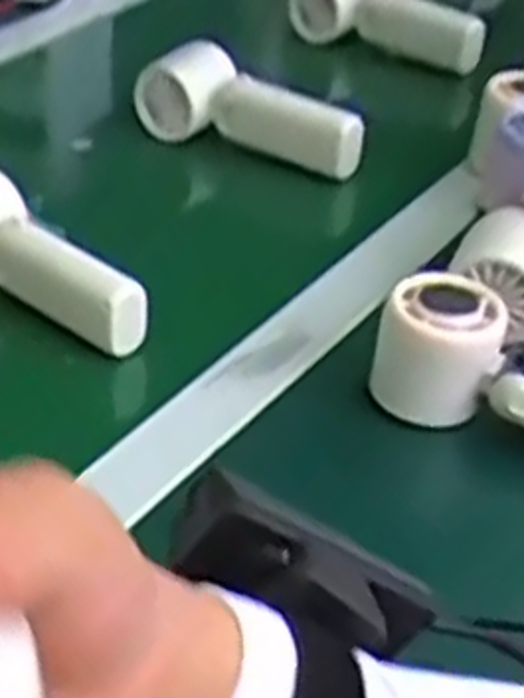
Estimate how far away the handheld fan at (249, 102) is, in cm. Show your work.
Edge pixels: (136, 79), (365, 129)
Physical size ≈ 16.5 cm
Size in pixels = √((365 − 136)² + (129 − 79)²) = 234 px
Focal length ≈ 1180 px
Distance = focal length × physical size ÷ size in pixels = 1180 × 16.5 ÷ 234 = 83.2 cm
